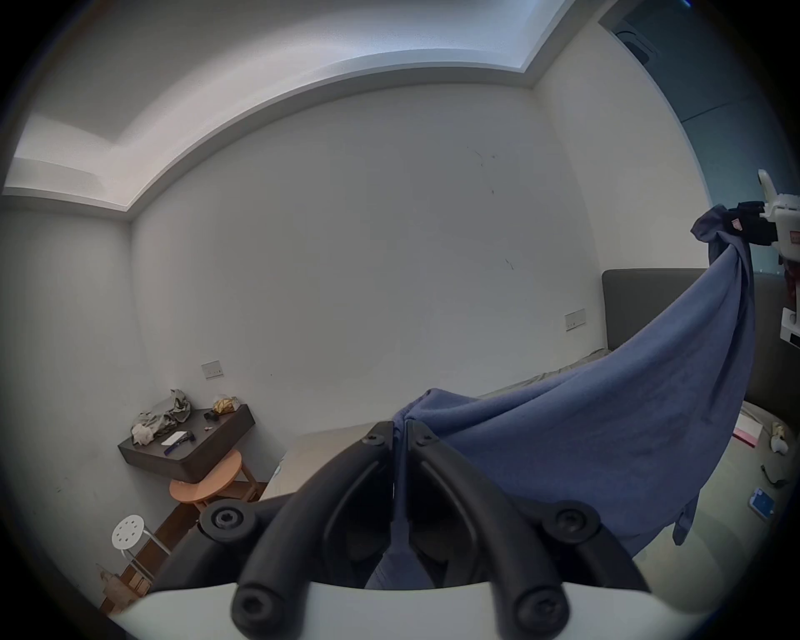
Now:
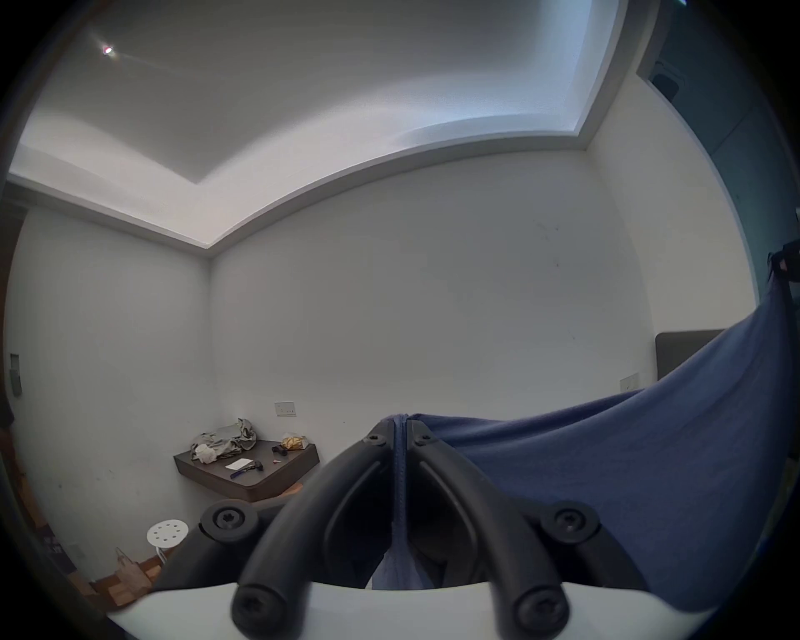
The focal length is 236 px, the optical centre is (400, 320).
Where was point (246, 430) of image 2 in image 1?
[179, 401]
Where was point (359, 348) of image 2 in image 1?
[277, 289]
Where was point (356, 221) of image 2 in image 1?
[274, 153]
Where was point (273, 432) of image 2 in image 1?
[205, 398]
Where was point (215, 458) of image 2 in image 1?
[152, 437]
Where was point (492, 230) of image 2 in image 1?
[422, 154]
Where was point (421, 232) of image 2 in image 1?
[343, 159]
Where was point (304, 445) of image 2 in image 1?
[235, 407]
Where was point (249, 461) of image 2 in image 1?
[182, 434]
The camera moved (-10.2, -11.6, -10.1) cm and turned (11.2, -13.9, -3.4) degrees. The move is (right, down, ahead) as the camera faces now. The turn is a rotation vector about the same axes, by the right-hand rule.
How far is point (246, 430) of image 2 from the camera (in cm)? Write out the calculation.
Match in image 1: (179, 401)
Lens distortion: too large to triangulate
Depth by eye: about 129.7 cm
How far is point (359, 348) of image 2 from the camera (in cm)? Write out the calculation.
Match in image 1: (277, 289)
Lens distortion: too large to triangulate
Depth by eye: about 131.3 cm
